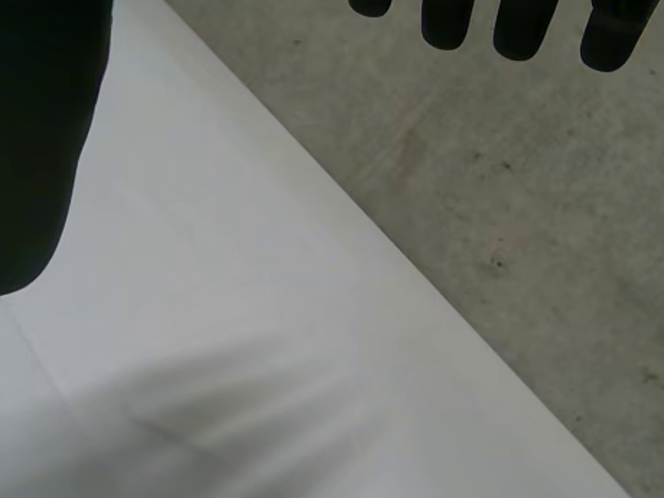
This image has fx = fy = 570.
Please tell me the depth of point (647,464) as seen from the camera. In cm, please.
Close to 60.6 cm.

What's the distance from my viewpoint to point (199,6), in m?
Around 0.890 m.

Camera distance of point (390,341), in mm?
Somewhere near 477 mm.

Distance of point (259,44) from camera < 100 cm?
Yep.

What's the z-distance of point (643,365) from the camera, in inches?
Estimated at 23.9 in.

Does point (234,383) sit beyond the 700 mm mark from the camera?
Nope.

